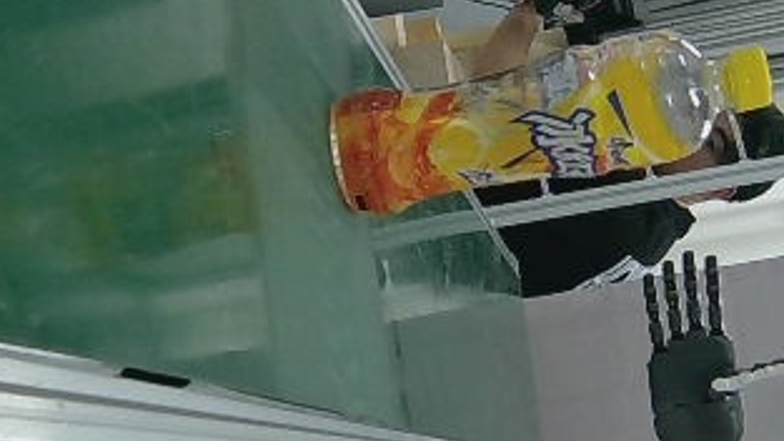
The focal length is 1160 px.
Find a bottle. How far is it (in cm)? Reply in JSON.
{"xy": [617, 103], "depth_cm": 57.4}
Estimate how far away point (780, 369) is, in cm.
143.0
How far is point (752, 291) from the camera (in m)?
1.826
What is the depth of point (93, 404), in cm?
28.1
